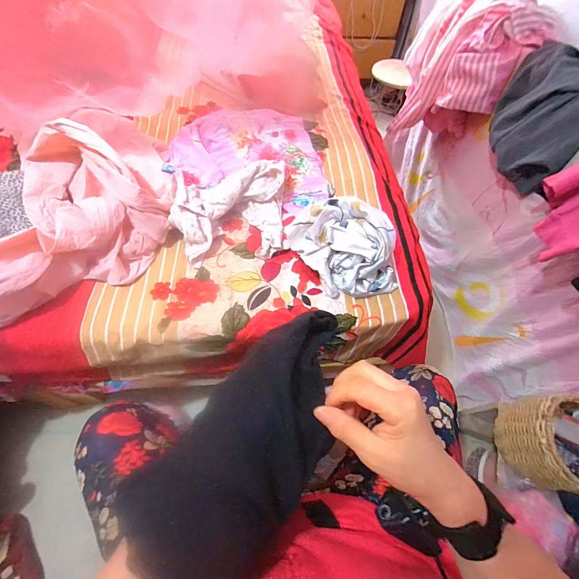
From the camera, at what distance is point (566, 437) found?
594 millimetres

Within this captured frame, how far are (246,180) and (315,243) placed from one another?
20.4 centimetres

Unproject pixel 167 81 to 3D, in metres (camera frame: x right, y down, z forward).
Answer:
(-0.370, -0.628, 0.895)

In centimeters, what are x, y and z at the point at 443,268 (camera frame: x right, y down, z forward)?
(54.7, -7.4, 105.1)

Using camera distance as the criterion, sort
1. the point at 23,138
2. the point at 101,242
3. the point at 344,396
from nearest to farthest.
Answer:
the point at 344,396
the point at 101,242
the point at 23,138

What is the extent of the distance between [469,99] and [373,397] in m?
0.901

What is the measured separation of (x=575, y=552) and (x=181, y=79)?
1425 millimetres

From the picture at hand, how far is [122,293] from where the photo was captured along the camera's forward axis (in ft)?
1.859

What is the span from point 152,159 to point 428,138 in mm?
949

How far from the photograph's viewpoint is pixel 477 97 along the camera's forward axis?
0.774 metres

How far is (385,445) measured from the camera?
0.234 meters

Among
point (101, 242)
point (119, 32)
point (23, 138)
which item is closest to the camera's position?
point (101, 242)

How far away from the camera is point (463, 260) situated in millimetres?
942

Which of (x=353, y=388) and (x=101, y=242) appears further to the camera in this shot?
(x=101, y=242)

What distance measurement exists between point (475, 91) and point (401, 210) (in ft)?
1.334

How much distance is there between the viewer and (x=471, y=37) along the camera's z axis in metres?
0.756

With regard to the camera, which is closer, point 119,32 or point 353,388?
point 353,388

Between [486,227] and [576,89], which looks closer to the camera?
[576,89]

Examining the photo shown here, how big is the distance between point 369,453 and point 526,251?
73.0cm

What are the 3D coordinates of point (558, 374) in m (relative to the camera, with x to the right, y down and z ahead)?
(0.593, 0.188, 0.653)

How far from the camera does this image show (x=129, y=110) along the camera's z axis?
797mm

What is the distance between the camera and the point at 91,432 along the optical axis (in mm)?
439

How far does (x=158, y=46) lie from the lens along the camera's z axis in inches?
41.10
